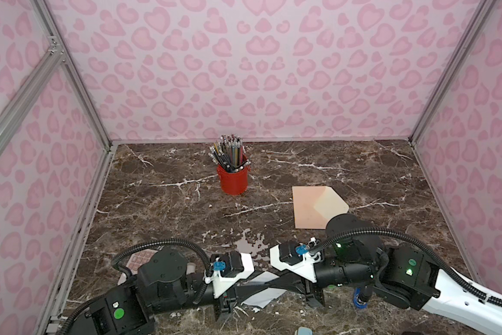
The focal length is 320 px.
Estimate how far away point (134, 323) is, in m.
0.484
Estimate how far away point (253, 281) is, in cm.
61.2
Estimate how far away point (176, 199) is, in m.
1.068
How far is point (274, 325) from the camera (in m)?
0.818
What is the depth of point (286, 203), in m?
1.053
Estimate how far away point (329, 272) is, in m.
0.553
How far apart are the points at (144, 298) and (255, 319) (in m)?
0.420
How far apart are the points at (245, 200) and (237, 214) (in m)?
0.059
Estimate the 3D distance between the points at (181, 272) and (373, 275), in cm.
29.8
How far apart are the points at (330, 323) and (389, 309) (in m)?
0.164
